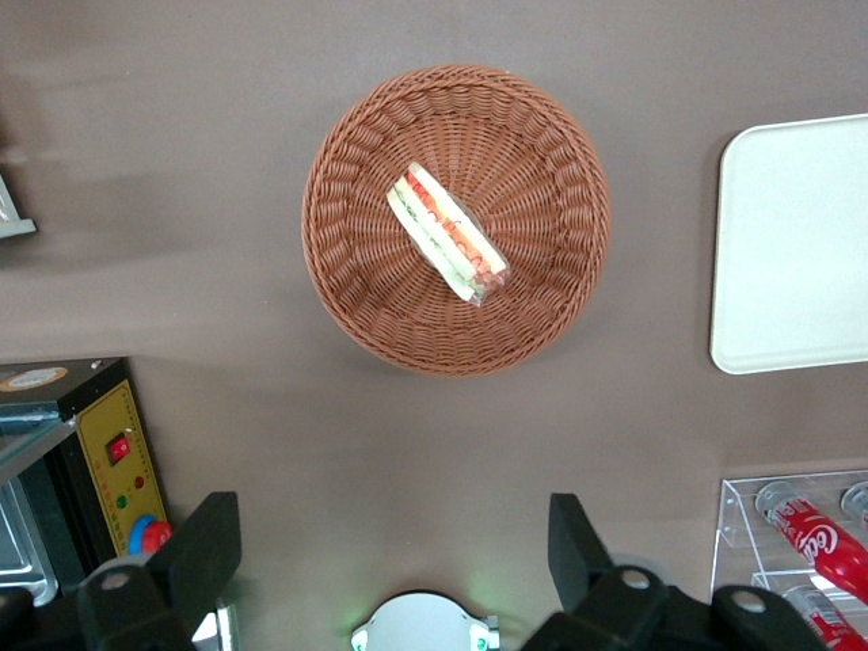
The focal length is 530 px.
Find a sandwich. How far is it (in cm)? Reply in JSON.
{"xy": [448, 233], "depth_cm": 46.4}
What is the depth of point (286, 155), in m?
0.529
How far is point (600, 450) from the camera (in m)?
0.639
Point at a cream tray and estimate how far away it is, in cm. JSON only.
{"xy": [800, 244], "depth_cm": 55.9}
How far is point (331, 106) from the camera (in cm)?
51.5
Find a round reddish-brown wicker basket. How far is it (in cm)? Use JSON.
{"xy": [353, 271], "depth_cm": 55.2}
